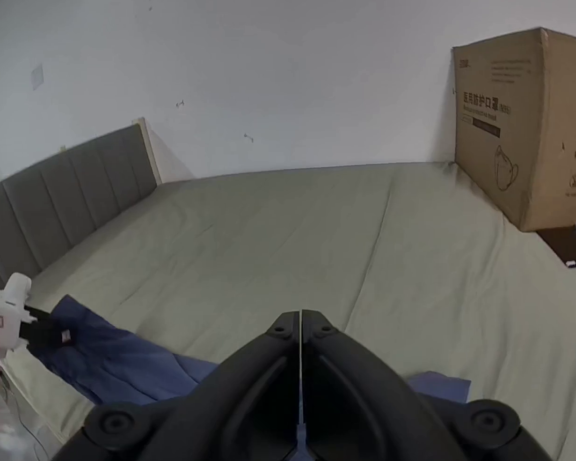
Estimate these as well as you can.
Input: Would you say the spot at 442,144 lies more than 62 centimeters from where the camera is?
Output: Yes
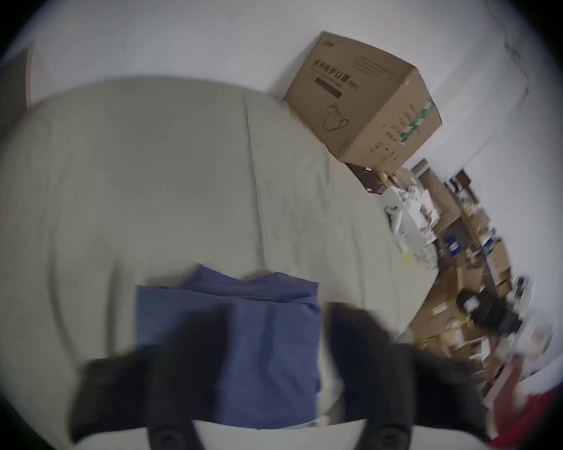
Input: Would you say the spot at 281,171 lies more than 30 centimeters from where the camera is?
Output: Yes
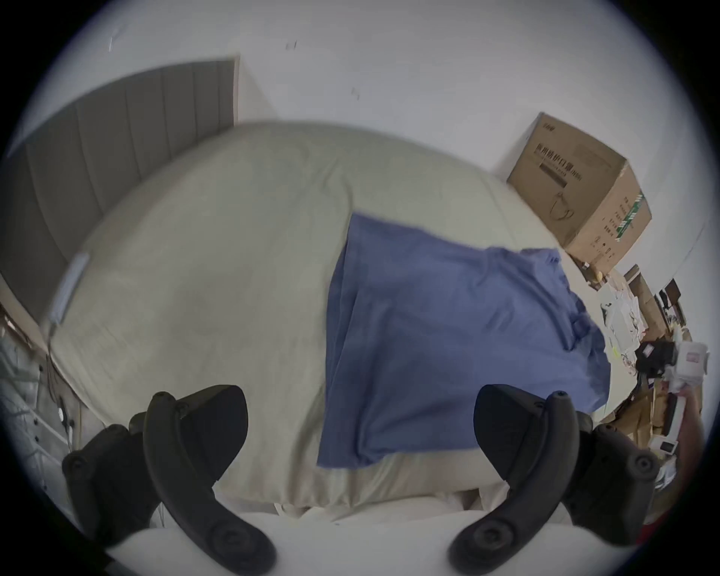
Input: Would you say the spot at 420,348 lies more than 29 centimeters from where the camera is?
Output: No
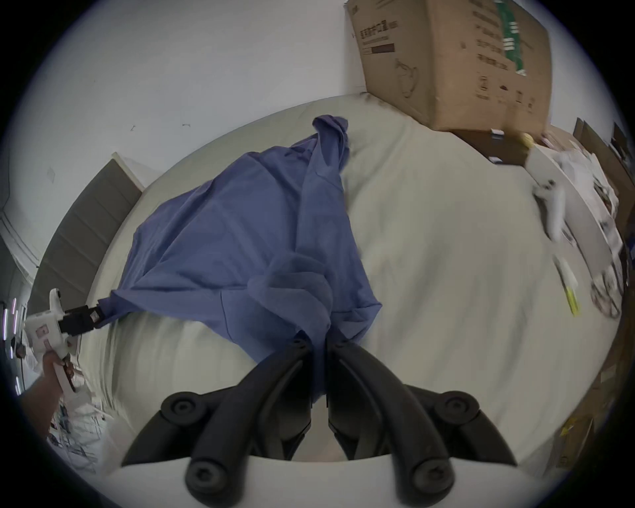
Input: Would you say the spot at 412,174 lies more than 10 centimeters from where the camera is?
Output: Yes
